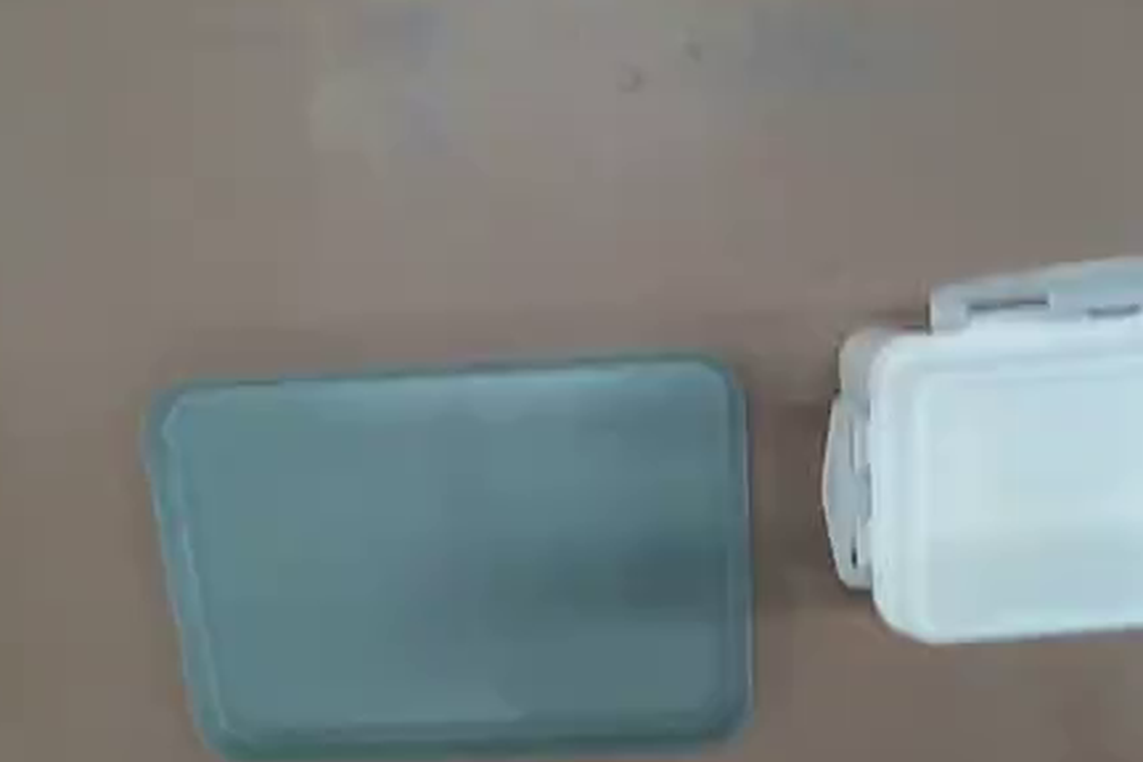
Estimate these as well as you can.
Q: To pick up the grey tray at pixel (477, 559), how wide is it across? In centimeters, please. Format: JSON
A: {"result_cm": 24.2}
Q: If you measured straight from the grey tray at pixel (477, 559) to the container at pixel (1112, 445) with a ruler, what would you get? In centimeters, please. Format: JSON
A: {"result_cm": 37.7}
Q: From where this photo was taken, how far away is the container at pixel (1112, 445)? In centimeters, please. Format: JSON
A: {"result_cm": 58.8}
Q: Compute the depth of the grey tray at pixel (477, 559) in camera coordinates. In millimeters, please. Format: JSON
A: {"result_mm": 620}
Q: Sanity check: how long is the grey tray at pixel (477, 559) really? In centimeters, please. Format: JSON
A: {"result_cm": 35.6}
